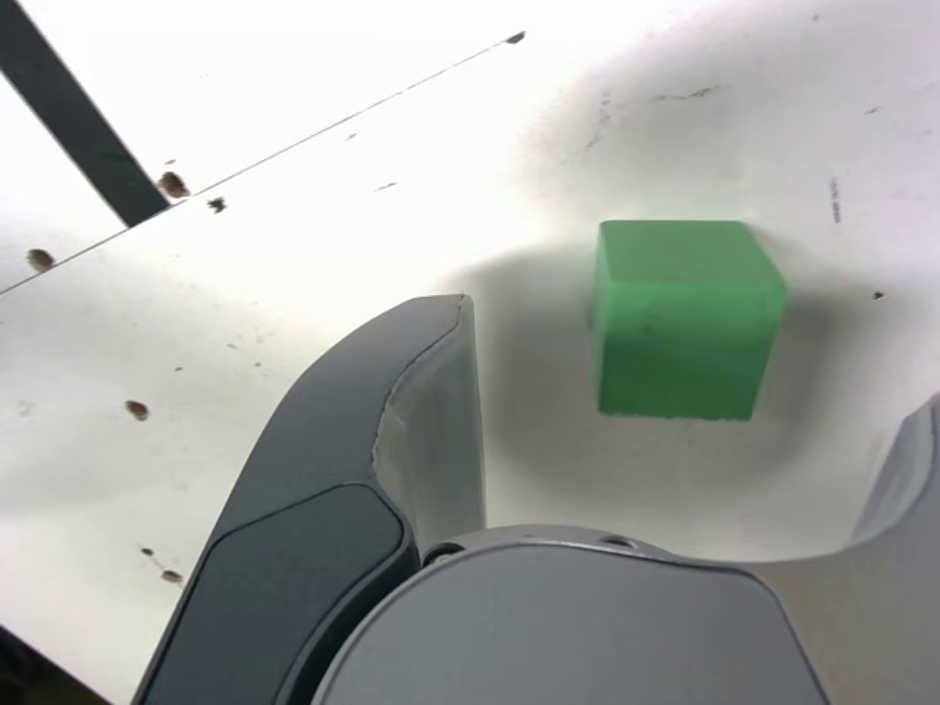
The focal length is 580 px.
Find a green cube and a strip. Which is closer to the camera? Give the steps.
Green cube: at (683, 316), depth: about 13.3 cm
Strip: at (75, 112), depth: about 16.7 cm
Comparison: 13.3 < 16.7
Closer to the camera: green cube
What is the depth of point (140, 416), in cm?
23.5
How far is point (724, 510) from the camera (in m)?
0.221
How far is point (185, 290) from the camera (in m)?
0.196
